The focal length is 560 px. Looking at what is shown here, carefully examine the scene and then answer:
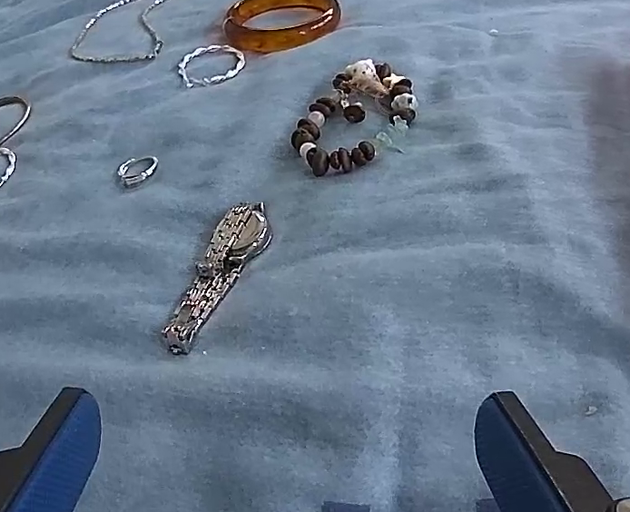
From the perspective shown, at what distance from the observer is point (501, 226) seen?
19.8 centimetres

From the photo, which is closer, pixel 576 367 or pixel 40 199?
pixel 576 367

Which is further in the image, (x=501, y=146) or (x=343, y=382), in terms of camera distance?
(x=501, y=146)

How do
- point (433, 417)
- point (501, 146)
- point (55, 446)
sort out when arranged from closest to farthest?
point (55, 446) → point (433, 417) → point (501, 146)

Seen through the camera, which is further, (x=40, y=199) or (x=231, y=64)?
(x=231, y=64)

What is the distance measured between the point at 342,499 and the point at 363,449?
1.6 cm

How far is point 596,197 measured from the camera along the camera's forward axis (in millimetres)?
204

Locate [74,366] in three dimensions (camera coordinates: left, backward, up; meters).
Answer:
(0.085, -0.184, -0.040)

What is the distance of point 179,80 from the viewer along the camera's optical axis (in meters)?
0.303

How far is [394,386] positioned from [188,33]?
28.0 cm

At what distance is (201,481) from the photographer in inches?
6.04

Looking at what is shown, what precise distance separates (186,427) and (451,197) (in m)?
0.128

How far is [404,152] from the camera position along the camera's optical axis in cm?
23.3

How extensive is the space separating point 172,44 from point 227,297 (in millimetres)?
212

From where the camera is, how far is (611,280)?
179 mm

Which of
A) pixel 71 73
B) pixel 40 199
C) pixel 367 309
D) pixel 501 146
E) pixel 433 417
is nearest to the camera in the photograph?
pixel 433 417

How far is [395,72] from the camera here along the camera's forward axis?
0.911 feet

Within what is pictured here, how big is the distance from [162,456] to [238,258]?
8.1 cm

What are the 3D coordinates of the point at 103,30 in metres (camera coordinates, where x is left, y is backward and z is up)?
(0.156, -0.370, 0.168)

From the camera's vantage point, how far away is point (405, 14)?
33.0cm

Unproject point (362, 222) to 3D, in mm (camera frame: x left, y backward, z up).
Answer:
(-18, -211, 12)

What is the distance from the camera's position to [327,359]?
17.5 centimetres

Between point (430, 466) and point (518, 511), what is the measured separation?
0.208 ft
